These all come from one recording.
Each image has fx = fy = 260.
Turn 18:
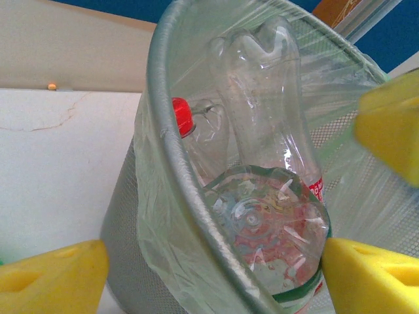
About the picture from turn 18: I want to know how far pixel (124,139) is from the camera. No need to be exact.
0.40m

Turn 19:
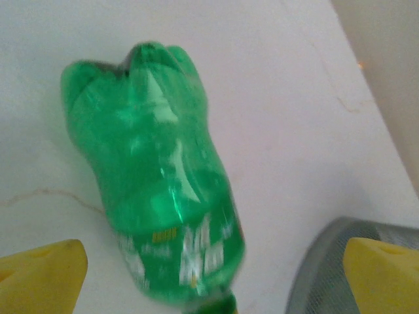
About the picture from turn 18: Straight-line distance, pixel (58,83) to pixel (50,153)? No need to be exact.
0.13m

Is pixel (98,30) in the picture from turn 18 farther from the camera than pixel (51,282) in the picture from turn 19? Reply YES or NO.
YES

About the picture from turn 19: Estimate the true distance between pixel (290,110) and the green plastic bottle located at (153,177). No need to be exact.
0.17m

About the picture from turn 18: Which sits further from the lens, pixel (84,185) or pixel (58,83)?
pixel (58,83)

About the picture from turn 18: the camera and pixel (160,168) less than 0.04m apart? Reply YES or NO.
NO

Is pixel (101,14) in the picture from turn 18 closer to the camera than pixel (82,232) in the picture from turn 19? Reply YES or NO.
NO

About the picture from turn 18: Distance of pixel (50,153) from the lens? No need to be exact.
0.33m

